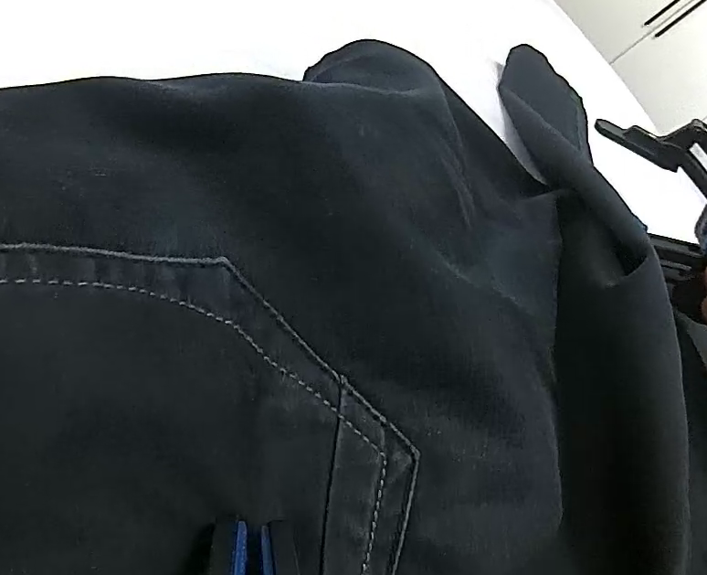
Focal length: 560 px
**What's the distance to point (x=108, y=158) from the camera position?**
Roughly 12.7 centimeters from the viewpoint.

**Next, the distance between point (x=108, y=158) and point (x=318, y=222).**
It comes to 5.7 centimeters.

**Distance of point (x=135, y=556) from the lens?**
It's 9.3 centimeters away.

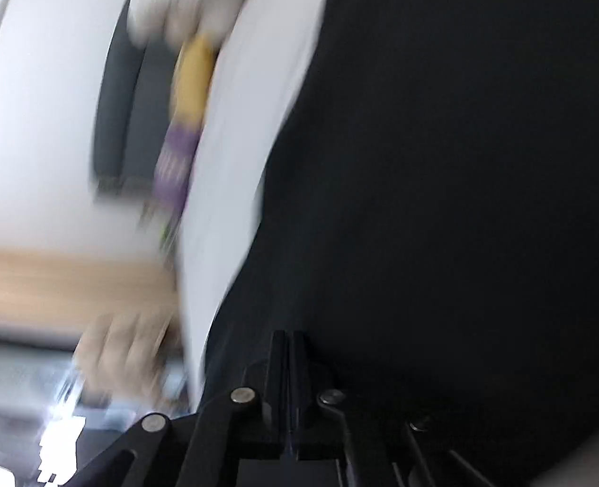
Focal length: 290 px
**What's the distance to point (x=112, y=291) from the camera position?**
Roughly 183.3 centimeters from the viewpoint.

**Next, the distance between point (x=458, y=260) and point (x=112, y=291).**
It comes to 228.7 centimeters.

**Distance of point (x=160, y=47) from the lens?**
It's 148.4 centimeters away.

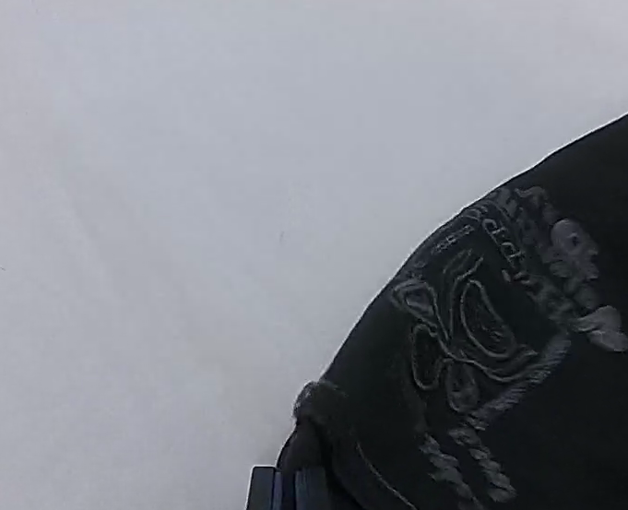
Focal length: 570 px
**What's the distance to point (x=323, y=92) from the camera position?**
Roughly 25.0 centimeters from the viewpoint.

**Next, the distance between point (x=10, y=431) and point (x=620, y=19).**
It comes to 42.5 centimeters.

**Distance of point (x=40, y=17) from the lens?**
It's 31.6 centimeters away.

